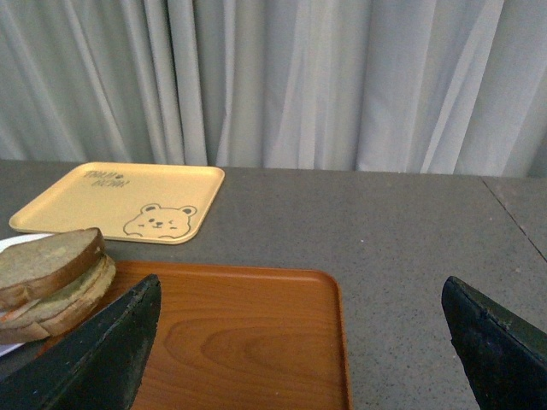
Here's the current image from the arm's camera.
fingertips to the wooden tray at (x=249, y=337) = 0.285 m.
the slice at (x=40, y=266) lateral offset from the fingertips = Left 0.233 m.
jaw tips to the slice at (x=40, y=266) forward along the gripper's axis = 0.177 m.
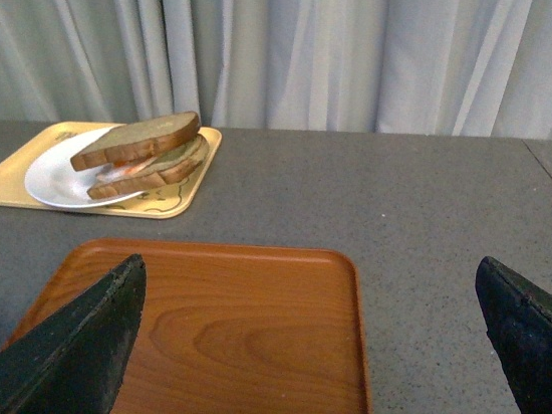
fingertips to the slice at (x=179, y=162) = 0.392 m.
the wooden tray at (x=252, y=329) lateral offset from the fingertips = Left 0.032 m.
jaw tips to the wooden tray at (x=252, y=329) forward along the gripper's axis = 0.167 m.
